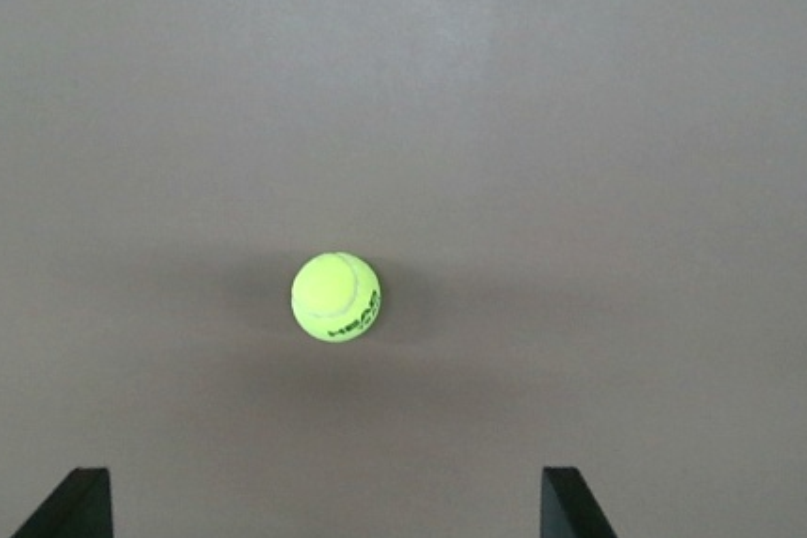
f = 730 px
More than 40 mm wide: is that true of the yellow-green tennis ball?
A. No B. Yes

B. Yes

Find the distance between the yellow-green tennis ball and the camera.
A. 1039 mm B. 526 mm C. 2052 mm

B. 526 mm

